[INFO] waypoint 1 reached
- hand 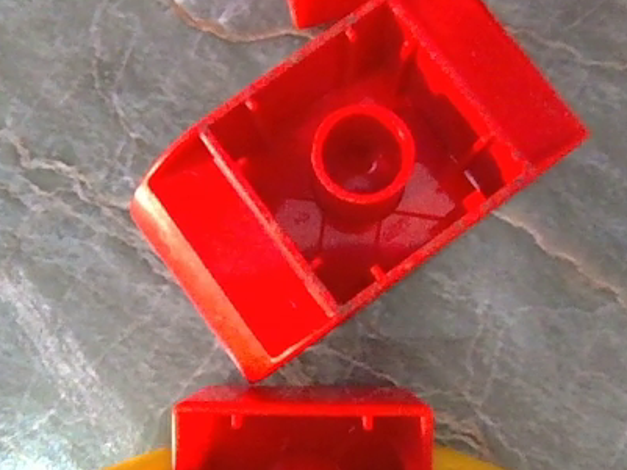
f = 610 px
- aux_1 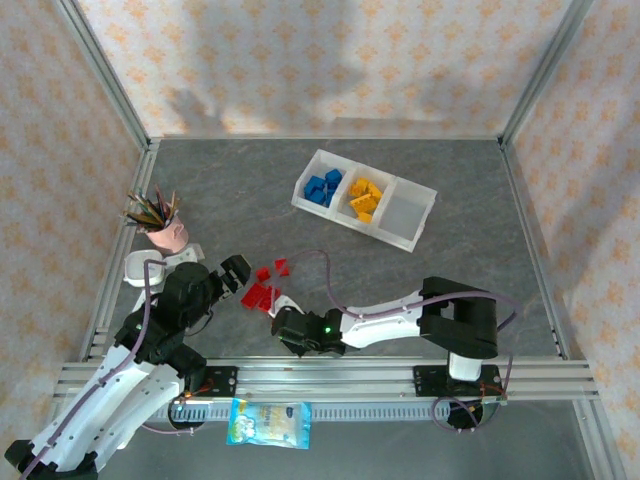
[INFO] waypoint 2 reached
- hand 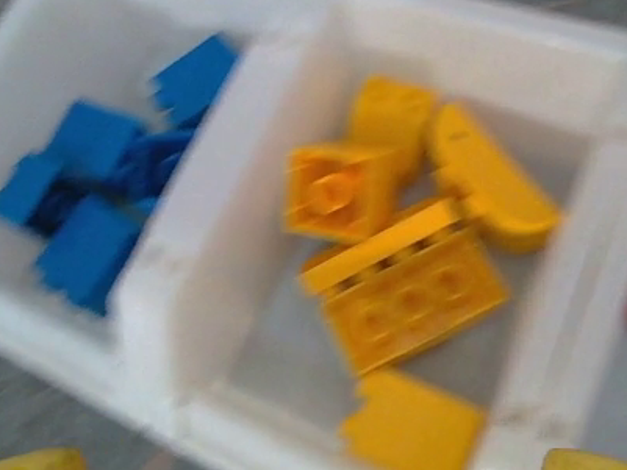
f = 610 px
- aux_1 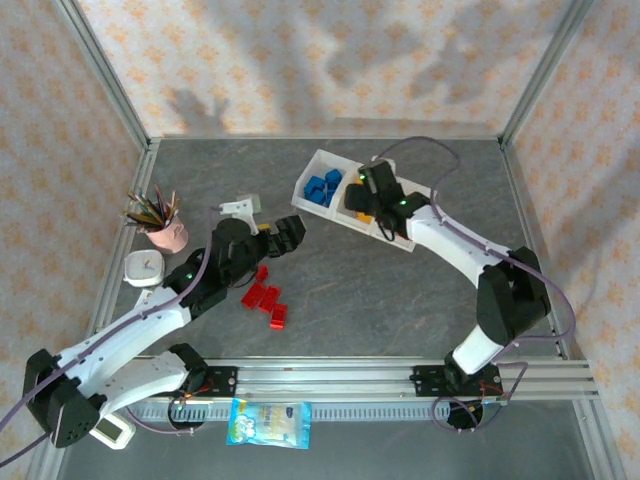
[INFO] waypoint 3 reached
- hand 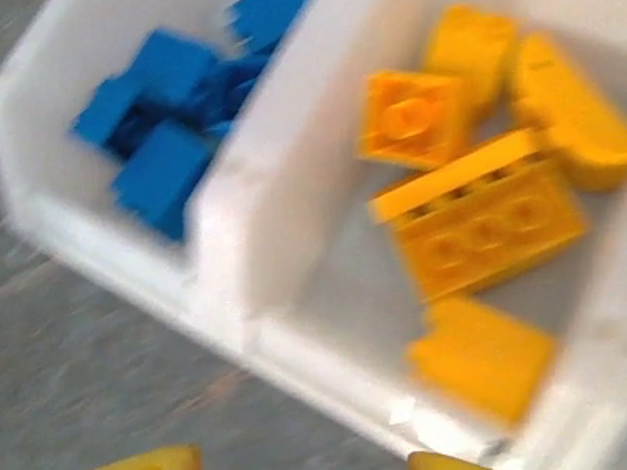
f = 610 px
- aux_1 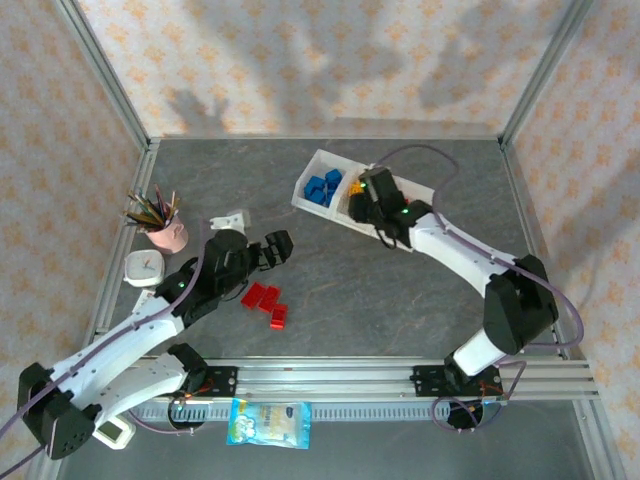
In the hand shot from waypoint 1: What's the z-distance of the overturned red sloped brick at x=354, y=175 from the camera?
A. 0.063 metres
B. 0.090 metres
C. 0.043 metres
B

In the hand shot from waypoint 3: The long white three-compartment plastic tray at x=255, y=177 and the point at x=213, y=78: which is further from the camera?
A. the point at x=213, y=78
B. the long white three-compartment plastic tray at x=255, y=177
A

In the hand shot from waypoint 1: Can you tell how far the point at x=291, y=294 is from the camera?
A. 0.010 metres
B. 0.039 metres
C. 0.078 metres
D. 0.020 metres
C

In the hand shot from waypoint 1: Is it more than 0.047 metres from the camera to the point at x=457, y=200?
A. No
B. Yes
B

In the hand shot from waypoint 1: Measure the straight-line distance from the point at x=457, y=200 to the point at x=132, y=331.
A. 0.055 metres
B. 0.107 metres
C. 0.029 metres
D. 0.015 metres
A

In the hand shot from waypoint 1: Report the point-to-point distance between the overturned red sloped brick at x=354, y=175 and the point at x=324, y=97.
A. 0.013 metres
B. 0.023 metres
A

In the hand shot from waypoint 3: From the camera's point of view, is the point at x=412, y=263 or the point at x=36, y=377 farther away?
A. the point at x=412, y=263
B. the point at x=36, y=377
B

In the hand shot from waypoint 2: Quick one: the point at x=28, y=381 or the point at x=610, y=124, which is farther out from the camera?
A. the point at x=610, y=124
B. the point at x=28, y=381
B

